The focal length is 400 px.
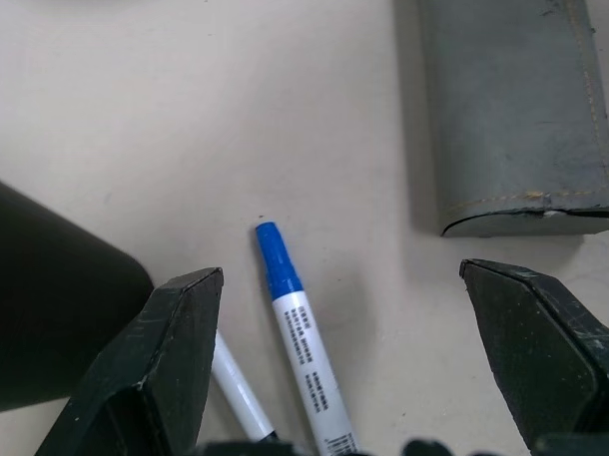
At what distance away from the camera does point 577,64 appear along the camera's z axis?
13.5 centimetres

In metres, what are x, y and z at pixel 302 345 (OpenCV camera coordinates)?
(-0.001, 0.041, 0.135)

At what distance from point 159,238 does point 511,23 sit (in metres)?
0.157

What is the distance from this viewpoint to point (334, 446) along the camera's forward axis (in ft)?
0.407

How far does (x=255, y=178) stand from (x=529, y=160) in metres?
0.100

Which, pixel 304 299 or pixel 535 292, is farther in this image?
pixel 304 299

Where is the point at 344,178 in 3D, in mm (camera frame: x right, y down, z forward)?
(16, -20, 157)

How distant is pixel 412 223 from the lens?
0.489 feet

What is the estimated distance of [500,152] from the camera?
0.423 feet

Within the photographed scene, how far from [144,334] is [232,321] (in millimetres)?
85

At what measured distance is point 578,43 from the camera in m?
0.138

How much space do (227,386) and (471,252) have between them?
99 mm

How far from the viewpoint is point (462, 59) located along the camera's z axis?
0.143 meters

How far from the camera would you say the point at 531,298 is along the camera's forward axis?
2.92 inches

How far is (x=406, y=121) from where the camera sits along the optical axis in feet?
0.531

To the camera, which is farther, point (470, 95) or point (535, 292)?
point (470, 95)

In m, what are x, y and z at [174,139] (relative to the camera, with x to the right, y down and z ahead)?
(-0.057, -0.039, 0.173)

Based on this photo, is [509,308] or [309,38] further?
[309,38]

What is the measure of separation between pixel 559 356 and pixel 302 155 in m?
0.118

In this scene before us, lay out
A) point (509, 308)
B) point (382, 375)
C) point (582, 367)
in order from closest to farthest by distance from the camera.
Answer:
point (582, 367) → point (509, 308) → point (382, 375)

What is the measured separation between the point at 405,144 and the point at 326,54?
5.6 centimetres

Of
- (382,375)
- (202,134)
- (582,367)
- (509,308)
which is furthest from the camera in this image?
(202,134)

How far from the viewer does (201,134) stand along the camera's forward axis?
0.172 metres
